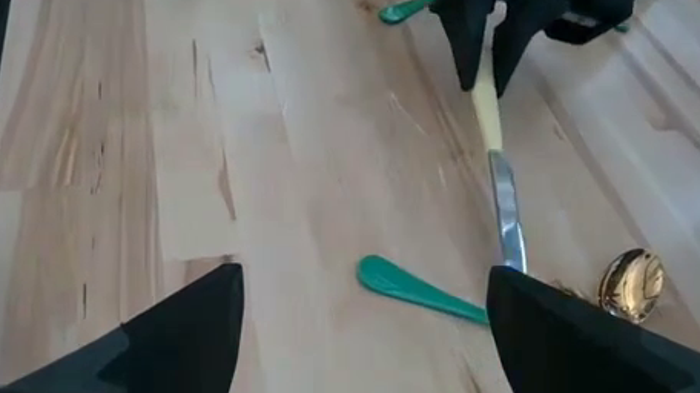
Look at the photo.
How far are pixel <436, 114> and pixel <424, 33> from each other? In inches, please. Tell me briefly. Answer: It's about 3.9in.
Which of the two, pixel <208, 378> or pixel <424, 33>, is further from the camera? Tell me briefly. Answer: The farther one is pixel <424, 33>.
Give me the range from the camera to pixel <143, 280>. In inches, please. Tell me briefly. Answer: Around 10.3in.
